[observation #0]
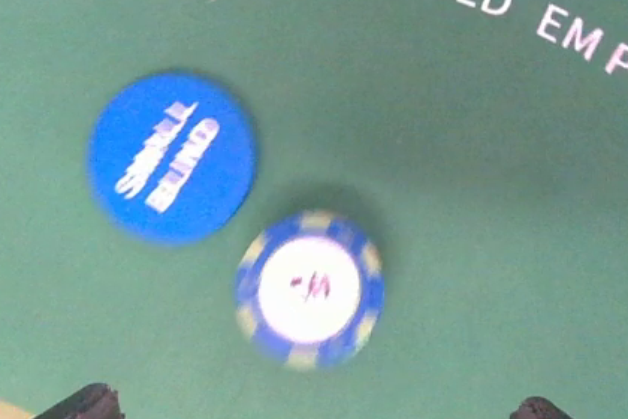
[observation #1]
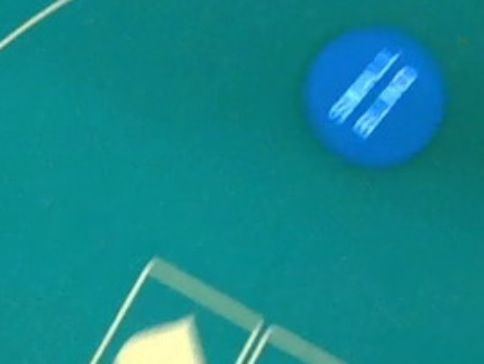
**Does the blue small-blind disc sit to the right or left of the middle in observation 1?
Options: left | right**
right

